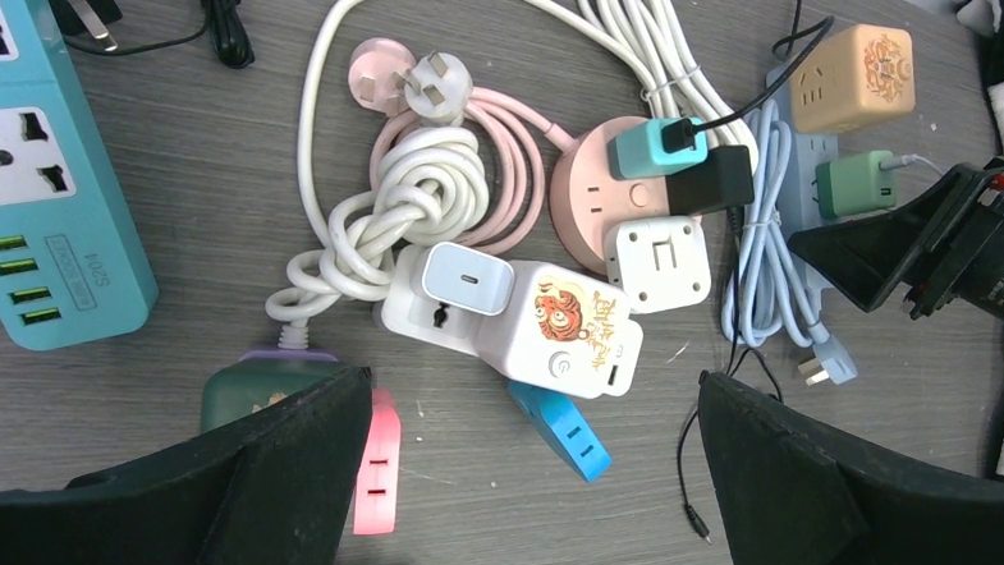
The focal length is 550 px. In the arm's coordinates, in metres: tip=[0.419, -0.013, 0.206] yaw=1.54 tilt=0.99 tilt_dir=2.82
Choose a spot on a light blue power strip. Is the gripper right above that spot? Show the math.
Light blue power strip: at (77, 280)
Spot straight below the gripper: (406, 357)
Offset right in the picture ≈ -0.142 m
Offset up in the picture ≈ 0.034 m
Picture right, in the arm's axes = (cos(yaw), sin(yaw)) = (cos(1.54), sin(1.54)) = (0.031, 1.000)
Picture up, in the arm's axes = (-sin(yaw), cos(yaw)) = (-1.000, 0.031)
Move = offset right * picture right + offset up * picture up = -0.142 * (0.031, 1.000) + 0.034 * (-1.000, 0.031) = (-0.038, -0.141) m
Goal = tip + move = (0.419, -0.013) + (-0.038, -0.141) = (0.381, -0.154) m
Distance to move = sqrt((-0.038)^2 + (-0.141)^2) = 0.146 m
Lined up (within 0.02 m)? 0.146 >= 0.02, so no
